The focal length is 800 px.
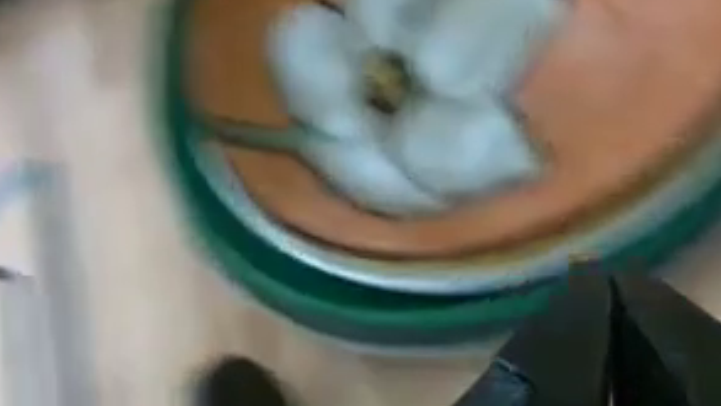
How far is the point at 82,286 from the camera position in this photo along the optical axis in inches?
13.71

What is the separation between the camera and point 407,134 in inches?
9.97

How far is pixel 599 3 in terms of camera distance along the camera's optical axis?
225mm

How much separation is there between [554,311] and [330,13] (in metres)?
0.22

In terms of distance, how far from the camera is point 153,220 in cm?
34.1

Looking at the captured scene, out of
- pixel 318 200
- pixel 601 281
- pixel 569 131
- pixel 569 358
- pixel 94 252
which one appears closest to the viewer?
pixel 569 358

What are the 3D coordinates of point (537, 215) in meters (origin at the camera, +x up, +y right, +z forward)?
(-0.003, 0.049, 0.216)

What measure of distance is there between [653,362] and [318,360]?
211 millimetres

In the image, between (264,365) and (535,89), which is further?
(264,365)

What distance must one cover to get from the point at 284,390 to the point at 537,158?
0.388ft

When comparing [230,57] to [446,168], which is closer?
[446,168]

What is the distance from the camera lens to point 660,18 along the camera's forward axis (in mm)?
208

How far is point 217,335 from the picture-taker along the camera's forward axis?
1.001ft

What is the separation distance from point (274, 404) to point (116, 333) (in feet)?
0.30

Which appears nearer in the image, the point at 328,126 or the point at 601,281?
the point at 601,281

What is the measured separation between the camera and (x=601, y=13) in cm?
22.3

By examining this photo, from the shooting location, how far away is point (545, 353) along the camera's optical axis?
0.246 feet

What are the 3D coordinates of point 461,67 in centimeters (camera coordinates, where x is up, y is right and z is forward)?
(4.3, 3.2, 24.9)

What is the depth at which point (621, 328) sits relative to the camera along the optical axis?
0.08 metres

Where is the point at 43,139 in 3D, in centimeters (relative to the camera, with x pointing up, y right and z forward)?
(3.0, -13.8, 39.3)

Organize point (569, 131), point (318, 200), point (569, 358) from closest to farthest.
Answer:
point (569, 358)
point (569, 131)
point (318, 200)

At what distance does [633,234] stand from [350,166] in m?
0.10

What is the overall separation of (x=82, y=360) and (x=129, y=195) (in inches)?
2.59
